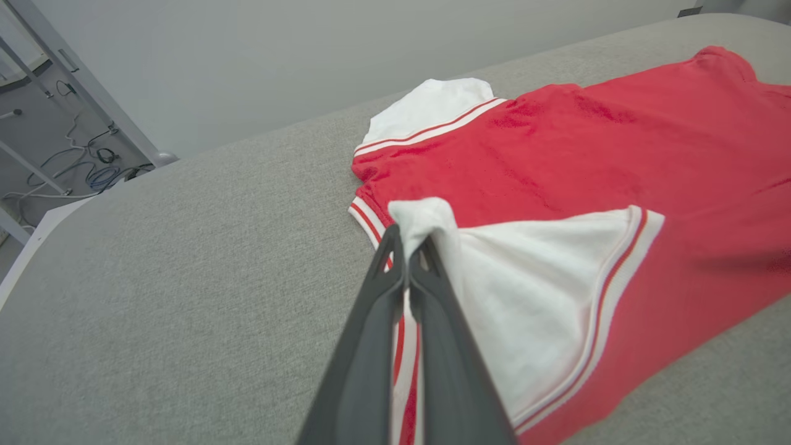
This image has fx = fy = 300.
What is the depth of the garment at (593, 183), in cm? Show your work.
Actual size ≈ 23.7 cm
Edges: (531, 92), (701, 343)
Size in pixels = √((701 − 531)² + (343 − 92)²) = 303 px
Depth = focal length × actual size ÷ size in pixels = 300 × 23.7 ÷ 303 = 23.5 cm
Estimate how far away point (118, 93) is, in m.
0.50
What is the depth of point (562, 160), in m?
0.25
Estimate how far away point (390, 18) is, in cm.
51.7
